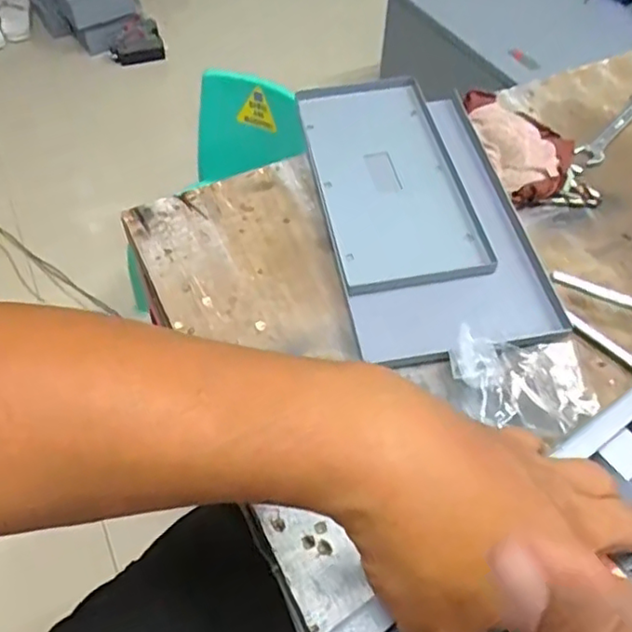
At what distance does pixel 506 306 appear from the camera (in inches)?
19.56

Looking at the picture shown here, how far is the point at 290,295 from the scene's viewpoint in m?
0.483

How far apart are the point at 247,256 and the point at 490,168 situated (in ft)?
0.771

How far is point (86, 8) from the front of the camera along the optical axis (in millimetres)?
1847

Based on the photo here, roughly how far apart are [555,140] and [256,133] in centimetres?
64.6

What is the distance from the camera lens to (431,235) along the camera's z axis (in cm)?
52.1

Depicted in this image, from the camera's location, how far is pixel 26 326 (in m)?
0.257

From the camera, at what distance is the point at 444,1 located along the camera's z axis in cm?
147.0

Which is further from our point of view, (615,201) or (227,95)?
(227,95)

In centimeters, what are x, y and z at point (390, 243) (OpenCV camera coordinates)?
(6.2, -6.0, 51.5)

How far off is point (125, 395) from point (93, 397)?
0.012m

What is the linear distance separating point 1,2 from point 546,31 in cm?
151.5

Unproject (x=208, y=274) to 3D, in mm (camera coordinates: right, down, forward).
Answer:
(-84, -33, 487)

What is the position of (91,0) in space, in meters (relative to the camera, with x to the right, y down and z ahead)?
(-0.657, -0.924, 1.815)

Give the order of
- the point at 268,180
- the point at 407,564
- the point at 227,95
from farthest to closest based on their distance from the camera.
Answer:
the point at 227,95 > the point at 268,180 > the point at 407,564

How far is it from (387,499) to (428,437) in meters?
0.026

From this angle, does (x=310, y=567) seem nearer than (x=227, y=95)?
Yes

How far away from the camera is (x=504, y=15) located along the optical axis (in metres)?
1.495

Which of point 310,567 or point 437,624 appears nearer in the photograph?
point 437,624

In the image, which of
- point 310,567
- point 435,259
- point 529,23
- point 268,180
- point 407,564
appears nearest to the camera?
point 407,564

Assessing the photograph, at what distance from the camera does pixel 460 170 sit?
564mm

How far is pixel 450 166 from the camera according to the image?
22.38 inches

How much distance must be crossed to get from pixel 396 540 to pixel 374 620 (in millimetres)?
67
